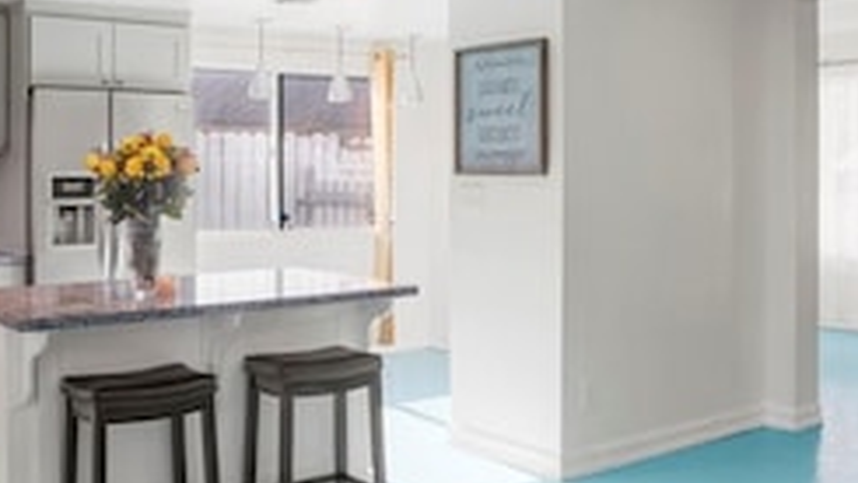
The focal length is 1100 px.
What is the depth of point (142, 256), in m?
4.535
